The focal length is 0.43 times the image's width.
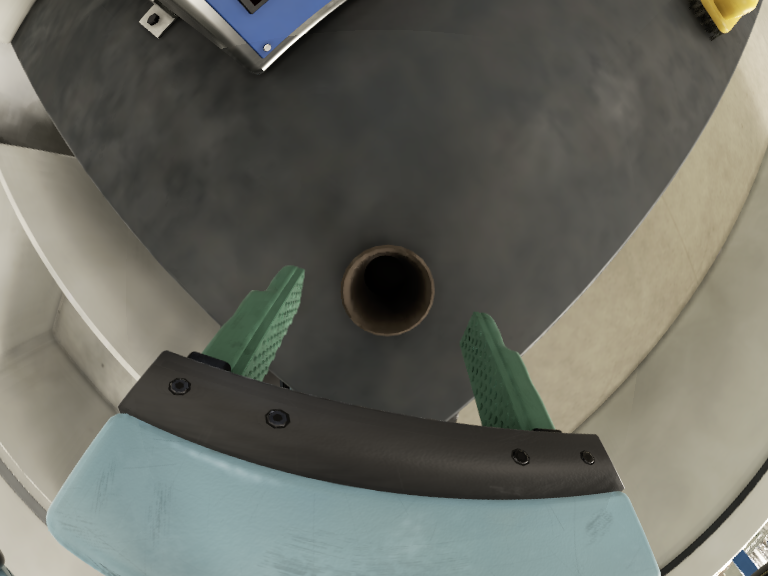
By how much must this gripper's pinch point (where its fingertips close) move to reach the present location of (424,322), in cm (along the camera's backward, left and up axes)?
(-6.3, -2.6, -1.3)

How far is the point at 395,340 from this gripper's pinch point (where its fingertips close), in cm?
7.1

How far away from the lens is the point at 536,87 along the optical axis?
178mm

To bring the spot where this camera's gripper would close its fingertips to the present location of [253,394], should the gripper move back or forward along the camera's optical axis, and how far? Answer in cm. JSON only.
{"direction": "back", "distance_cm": 9.4}

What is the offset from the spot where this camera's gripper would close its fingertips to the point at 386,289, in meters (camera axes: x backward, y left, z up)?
(-0.054, 0.000, 0.009)

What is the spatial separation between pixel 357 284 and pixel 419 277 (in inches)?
1.41

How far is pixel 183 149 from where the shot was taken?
0.594 feet

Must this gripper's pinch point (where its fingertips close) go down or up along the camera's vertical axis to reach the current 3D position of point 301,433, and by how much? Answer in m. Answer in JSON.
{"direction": "down", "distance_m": 0.017}

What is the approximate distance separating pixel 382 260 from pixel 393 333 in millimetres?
51

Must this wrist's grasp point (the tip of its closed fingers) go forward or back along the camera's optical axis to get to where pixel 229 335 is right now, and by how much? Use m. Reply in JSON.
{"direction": "back", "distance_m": 0.063}

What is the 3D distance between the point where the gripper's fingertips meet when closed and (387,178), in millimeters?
86

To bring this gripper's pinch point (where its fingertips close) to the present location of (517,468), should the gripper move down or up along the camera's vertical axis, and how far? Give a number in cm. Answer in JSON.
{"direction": "down", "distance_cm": 2.8}

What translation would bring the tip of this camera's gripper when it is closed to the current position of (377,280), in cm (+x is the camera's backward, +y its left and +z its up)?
(-5.2, 0.5, 1.4)

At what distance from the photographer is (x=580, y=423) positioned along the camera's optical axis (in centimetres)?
128.6

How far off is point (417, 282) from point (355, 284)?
0.035 metres

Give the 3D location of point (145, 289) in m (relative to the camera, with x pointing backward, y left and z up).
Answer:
(-0.310, 0.275, -0.002)

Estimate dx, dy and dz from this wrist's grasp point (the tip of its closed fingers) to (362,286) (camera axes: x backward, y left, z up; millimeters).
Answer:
(-44, 14, 10)

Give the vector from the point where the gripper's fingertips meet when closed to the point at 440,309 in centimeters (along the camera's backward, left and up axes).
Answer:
(-6.1, -3.6, -0.5)

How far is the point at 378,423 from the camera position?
2.40 inches

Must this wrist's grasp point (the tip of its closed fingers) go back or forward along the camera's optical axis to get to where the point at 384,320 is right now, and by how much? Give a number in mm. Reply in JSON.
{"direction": "forward", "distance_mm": 28}
